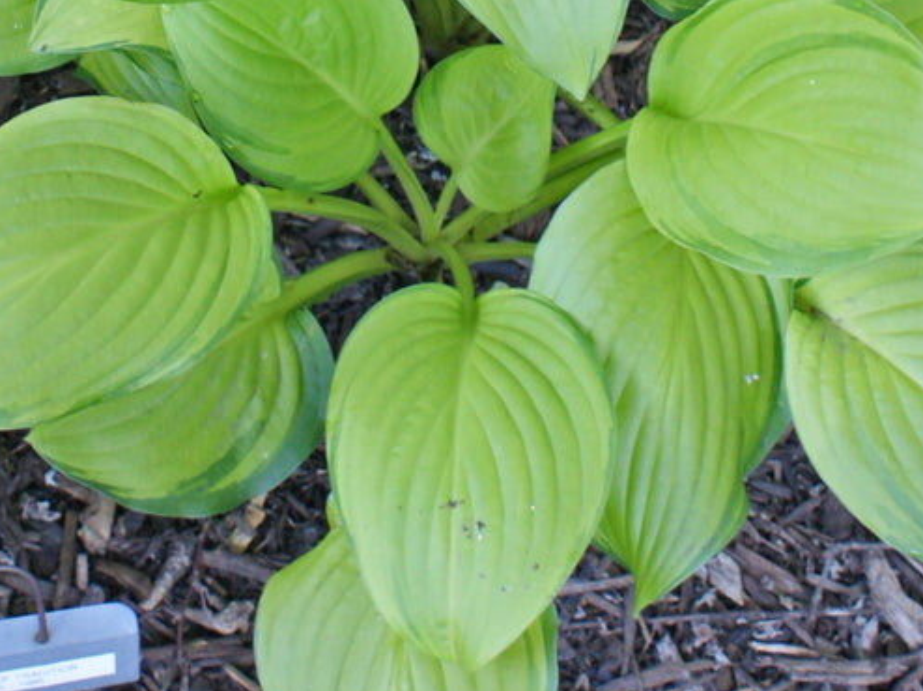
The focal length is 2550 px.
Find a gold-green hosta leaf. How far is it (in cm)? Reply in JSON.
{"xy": [664, 378], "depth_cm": 83.1}
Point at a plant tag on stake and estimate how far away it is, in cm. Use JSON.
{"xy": [4, 662], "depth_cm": 84.8}
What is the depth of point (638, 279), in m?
0.84
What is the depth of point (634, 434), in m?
0.83
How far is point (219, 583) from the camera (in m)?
0.98
